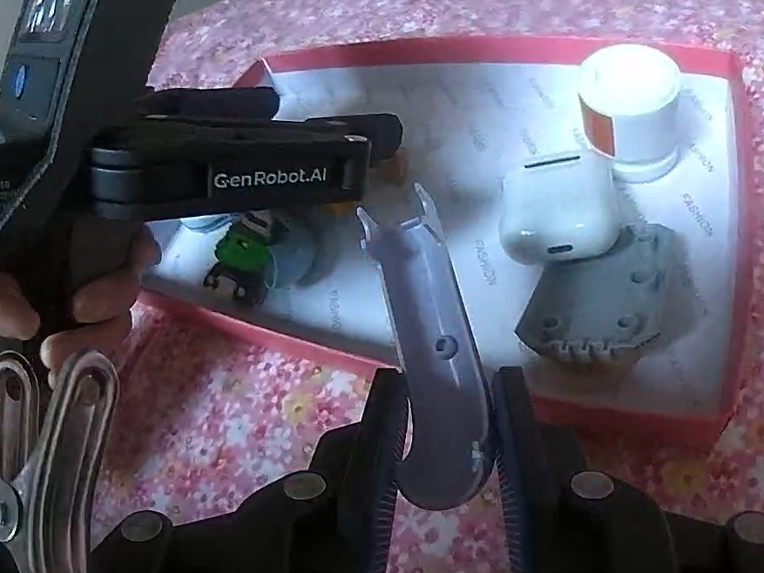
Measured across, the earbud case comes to 4.3 cm.
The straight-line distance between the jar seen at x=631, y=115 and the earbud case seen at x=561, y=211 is 4.5 cm.
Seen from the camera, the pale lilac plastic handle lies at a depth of 12.3 cm.
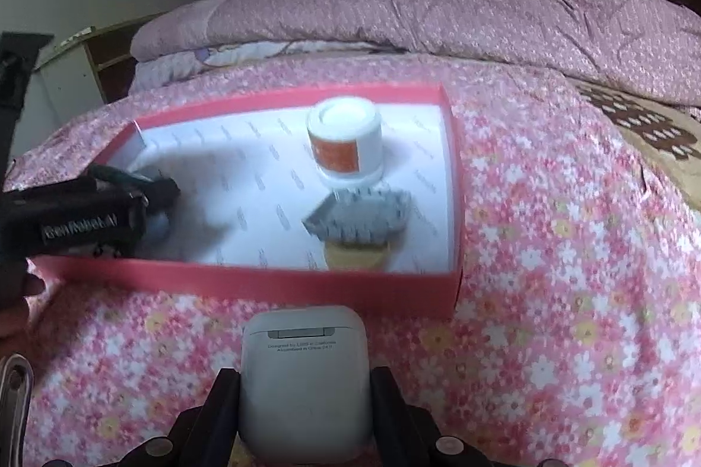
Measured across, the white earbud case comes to 4.0 cm.
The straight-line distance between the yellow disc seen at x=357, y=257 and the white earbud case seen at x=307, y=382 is 7.7 cm.
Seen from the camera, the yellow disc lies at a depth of 16.8 cm.
